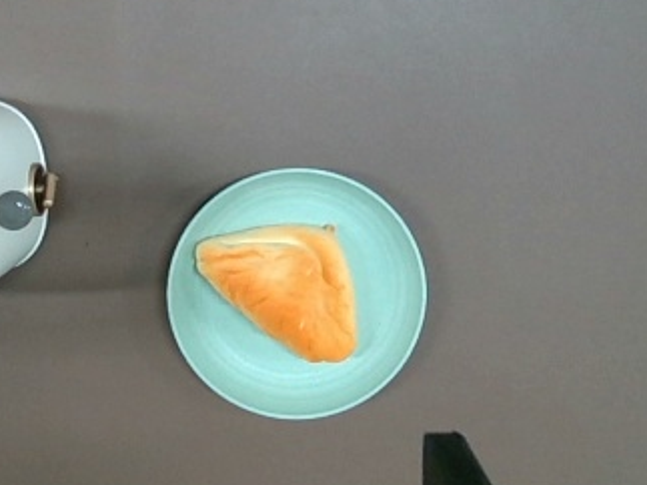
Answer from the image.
- depth reading for the surface at [561, 361]: 26.0 inches.
- depth to the toaster button at [11, 209]: 17.9 inches.
- Euclidean the toaster button at [11, 209]–the surface at [283, 213]: 8.6 inches.
